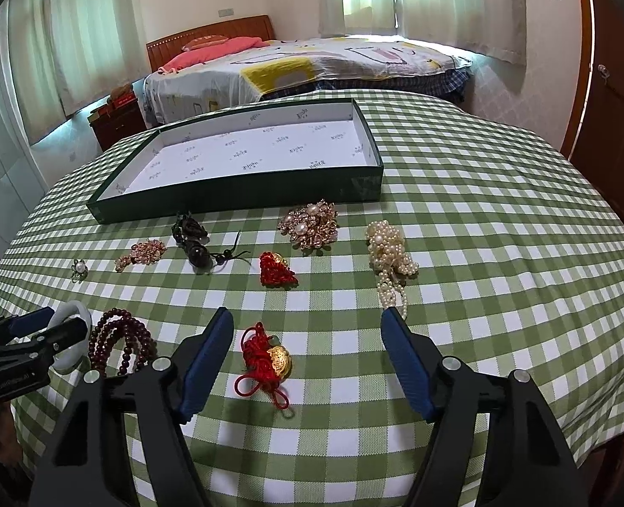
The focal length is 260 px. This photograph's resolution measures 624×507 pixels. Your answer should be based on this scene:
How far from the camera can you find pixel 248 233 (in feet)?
0.69

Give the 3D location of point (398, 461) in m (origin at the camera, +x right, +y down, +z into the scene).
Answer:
(0.043, 0.102, 0.093)

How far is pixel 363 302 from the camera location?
158 mm

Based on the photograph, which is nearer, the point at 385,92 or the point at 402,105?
the point at 402,105

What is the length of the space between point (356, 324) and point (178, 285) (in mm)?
132

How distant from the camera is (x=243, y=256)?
193 mm

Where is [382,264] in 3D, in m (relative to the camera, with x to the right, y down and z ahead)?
(0.045, 0.007, 0.163)

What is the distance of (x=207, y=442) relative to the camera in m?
0.10

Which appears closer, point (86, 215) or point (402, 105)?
point (86, 215)

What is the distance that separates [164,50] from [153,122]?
2.423 feet

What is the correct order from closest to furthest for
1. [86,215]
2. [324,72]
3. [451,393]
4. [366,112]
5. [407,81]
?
[451,393] → [86,215] → [366,112] → [324,72] → [407,81]

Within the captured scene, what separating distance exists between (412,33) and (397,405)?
1.94 metres

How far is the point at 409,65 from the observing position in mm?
852

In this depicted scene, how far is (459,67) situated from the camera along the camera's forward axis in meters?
1.02

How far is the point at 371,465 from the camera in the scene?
0.306ft

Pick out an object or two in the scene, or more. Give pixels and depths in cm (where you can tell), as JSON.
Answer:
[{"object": "pearl strand", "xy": [387, 254]}, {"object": "gold-and-pearl brooch", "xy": [309, 224], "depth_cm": 19.2}]

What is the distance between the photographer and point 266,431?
0.361 feet

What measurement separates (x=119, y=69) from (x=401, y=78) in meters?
2.32
